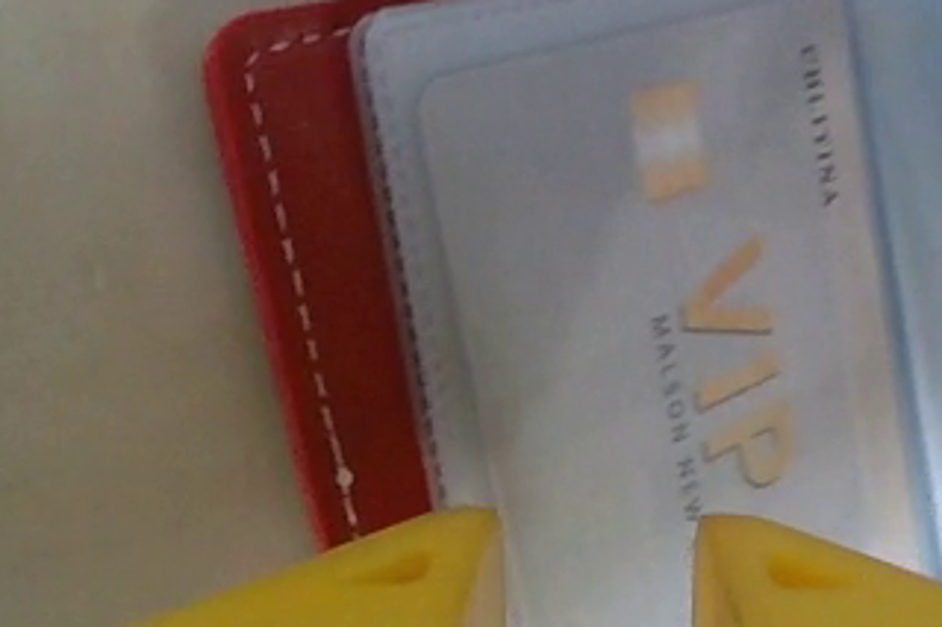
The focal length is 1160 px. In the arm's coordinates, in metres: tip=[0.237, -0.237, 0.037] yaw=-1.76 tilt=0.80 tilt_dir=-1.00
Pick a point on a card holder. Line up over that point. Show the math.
Card holder: at (287, 228)
Where the gripper would land: (499, 529)
Gap right in the picture ≈ -0.020 m
Gap up in the picture ≈ 0.028 m
Picture right, in the arm's axes = (cos(yaw), sin(yaw)) = (cos(-1.76), sin(-1.76)) = (-0.188, -0.982)
Picture up, in the arm's axes = (-sin(yaw), cos(yaw)) = (0.982, -0.188)
Move = gap right * picture right + gap up * picture up = -0.020 * (-0.188, -0.982) + 0.028 * (0.982, -0.188) = (0.031, 0.014) m
New position = tip + move = (0.237, -0.237) + (0.031, 0.014) = (0.268, -0.223) m
Length of the move = sqrt(0.031^2 + 0.014^2) = 0.034 m
Lined up to begin with (within 0.02 m)? 0.034 >= 0.02, so no
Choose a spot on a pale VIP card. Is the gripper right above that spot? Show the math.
Pale VIP card: at (640, 316)
Where the gripper would land: (499, 529)
Gap right in the picture ≈ 0.016 m
Gap up in the picture ≈ 0.019 m
Picture right, in the arm's axes = (cos(yaw), sin(yaw)) = (cos(-1.76), sin(-1.76)) = (-0.188, -0.982)
Picture up, in the arm's axes = (-sin(yaw), cos(yaw)) = (0.982, -0.188)
Move = gap right * picture right + gap up * picture up = 0.016 * (-0.188, -0.982) + 0.019 * (0.982, -0.188) = (0.016, -0.019) m
New position = tip + move = (0.237, -0.237) + (0.016, -0.019) = (0.253, -0.256) m
Length of the move = sqrt(0.016^2 + (-0.019)^2) = 0.025 m
Lined up (within 0.02 m)? 0.025 >= 0.02, so no
